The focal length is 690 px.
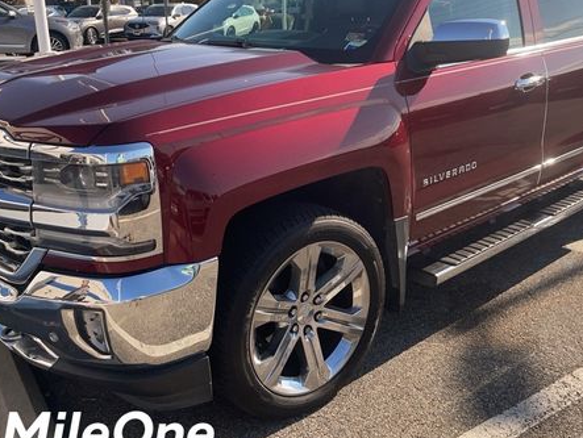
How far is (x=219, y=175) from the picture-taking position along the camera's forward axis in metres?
2.36

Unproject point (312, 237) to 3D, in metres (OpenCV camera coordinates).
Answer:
(0.08, 0.07, 2.68)

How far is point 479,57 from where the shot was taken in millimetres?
3016

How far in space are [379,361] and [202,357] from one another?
1172 millimetres

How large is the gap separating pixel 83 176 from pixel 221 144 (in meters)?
0.47

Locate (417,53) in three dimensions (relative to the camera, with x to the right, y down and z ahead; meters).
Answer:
(0.56, -0.74, 3.00)

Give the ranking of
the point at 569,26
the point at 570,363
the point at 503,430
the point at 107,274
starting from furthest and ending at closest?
the point at 569,26
the point at 570,363
the point at 503,430
the point at 107,274

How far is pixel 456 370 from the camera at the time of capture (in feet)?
10.7

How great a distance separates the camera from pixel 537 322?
12.2 feet

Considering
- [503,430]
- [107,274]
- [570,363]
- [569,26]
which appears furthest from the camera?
[569,26]

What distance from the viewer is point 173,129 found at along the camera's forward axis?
2.30 metres

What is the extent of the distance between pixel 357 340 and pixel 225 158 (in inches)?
44.6

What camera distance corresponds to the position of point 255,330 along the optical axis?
278cm

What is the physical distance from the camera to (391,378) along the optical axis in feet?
10.6

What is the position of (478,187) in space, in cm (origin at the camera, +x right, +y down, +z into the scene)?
(97, -16, 351)

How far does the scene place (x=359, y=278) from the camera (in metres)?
2.97

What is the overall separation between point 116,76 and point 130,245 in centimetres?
82

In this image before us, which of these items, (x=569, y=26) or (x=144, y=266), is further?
(x=569, y=26)

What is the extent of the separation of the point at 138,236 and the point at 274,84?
31.6 inches

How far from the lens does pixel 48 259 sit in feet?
7.73

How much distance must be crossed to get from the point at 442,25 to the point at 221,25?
4.69 ft

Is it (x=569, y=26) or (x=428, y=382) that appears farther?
(x=569, y=26)

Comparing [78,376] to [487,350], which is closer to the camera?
[78,376]
